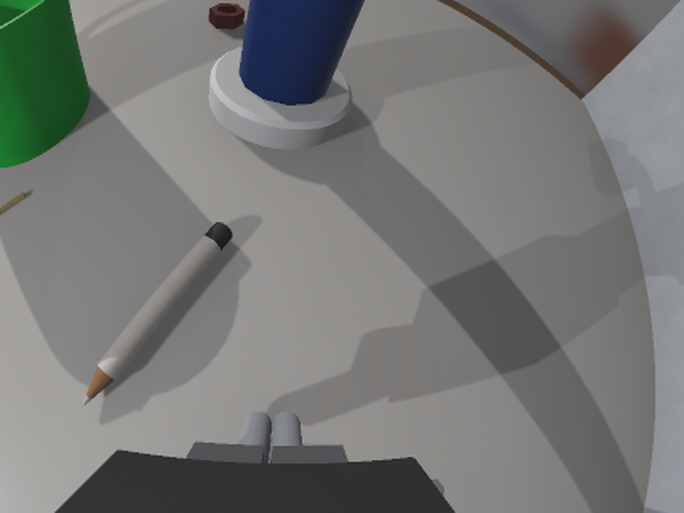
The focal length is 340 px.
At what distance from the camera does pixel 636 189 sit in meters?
0.375

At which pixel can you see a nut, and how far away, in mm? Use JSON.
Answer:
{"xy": [226, 19], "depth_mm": 221}

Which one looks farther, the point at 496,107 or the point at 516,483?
the point at 496,107

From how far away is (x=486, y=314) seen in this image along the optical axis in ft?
0.646

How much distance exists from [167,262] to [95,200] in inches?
2.15

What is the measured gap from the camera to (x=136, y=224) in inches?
5.67

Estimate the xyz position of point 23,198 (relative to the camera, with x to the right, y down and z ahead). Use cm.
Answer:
(-16.6, -3.7, 12.5)

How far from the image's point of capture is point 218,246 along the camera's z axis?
0.477ft

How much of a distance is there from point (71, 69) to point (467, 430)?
0.293 m

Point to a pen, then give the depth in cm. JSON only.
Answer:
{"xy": [157, 309], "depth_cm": 12.4}

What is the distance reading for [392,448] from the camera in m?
0.145

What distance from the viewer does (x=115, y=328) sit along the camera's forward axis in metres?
0.122

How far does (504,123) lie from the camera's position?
1.006ft

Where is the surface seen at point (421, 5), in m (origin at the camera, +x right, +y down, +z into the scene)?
(0.124, -0.353, 0.392)

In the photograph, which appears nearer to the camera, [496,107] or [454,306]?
[454,306]

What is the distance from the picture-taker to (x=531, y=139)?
31.8cm

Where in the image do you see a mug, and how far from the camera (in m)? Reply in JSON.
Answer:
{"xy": [10, 71], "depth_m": 0.087}

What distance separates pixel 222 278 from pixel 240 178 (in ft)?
0.189

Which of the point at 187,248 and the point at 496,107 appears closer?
the point at 187,248

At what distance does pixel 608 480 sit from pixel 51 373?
396mm
